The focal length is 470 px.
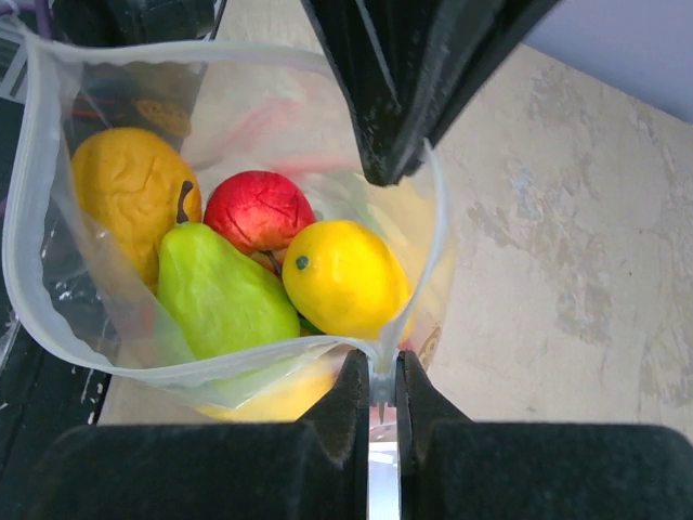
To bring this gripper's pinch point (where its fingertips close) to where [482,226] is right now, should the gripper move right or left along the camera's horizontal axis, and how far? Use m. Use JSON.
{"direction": "right", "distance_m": 0.135}

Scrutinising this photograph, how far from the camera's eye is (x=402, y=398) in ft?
0.301

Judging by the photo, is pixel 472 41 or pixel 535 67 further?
pixel 535 67

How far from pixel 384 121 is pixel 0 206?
27.4 centimetres

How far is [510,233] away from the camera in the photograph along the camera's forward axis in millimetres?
509

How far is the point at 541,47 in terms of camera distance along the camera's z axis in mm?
652

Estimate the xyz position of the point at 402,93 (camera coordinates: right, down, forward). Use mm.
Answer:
(16, -47, 132)

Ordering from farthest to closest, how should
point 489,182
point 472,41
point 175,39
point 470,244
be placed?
1. point 489,182
2. point 470,244
3. point 175,39
4. point 472,41

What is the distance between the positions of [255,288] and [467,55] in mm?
144

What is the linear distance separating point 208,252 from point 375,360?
0.126 metres

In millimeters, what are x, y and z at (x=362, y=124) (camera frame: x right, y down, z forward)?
(5, -44, 153)

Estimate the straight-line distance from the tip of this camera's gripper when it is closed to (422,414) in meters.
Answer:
0.065

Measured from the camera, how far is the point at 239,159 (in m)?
0.253

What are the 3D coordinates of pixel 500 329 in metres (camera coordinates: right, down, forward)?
(0.158, 0.071, 0.466)

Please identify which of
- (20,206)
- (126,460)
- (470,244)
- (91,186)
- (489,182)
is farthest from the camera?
(489,182)

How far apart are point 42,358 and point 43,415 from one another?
3.8 centimetres

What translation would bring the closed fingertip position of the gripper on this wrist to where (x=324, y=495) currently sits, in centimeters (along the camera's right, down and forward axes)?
(-1.4, -0.8, -10.7)

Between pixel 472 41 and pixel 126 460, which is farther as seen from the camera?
pixel 472 41

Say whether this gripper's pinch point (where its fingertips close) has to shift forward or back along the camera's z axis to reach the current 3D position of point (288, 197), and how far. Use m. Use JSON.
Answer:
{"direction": "forward", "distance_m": 0.096}

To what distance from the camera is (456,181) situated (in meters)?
0.507

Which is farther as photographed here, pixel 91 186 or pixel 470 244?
pixel 470 244

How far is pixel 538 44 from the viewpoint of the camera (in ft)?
2.133

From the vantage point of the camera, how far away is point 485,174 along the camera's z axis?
0.524 m

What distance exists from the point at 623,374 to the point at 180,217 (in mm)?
498

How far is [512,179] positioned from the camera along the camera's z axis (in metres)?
0.535

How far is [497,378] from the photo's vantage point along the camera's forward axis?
44.8 cm

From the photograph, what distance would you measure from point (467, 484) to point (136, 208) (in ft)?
0.728
